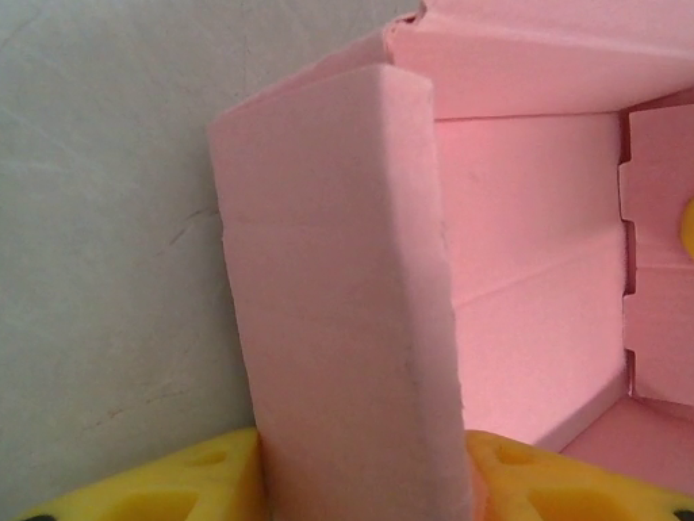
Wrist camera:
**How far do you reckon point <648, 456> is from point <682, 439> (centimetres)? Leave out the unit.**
1.6

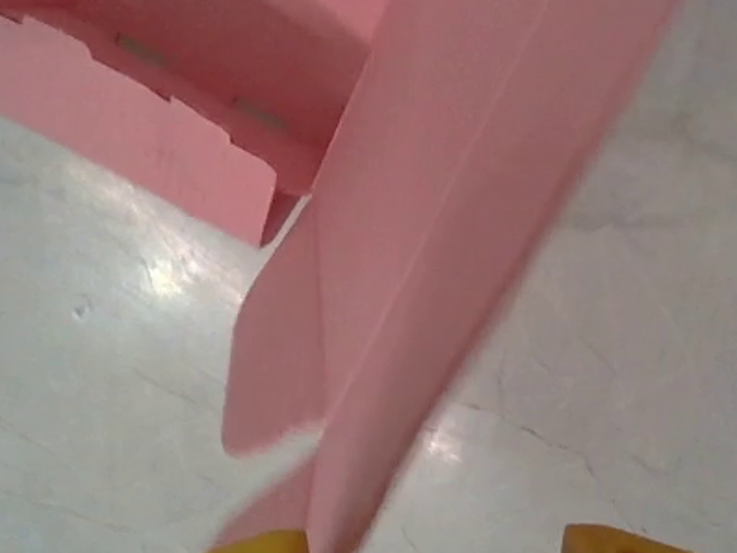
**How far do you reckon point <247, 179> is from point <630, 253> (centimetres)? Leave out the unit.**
13.0

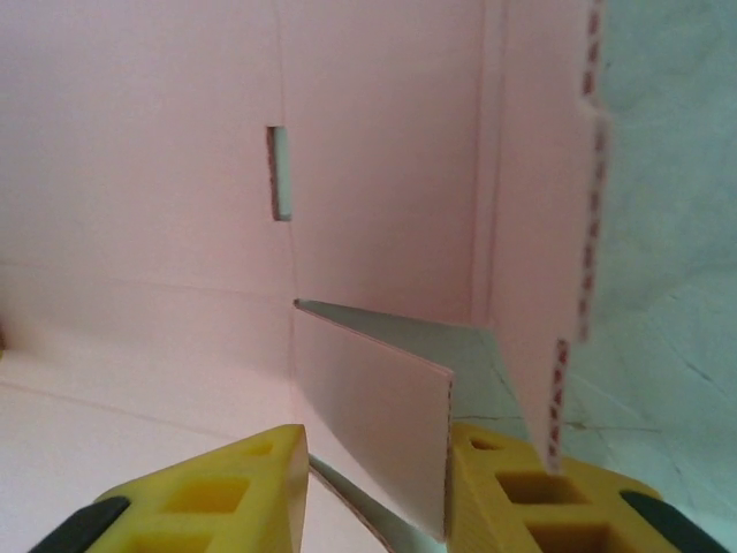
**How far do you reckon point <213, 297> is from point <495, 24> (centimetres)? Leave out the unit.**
8.6

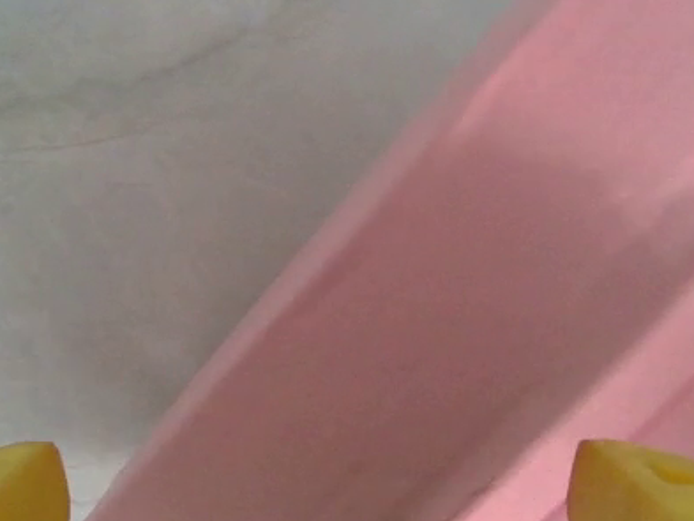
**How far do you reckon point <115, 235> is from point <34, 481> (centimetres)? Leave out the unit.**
12.9

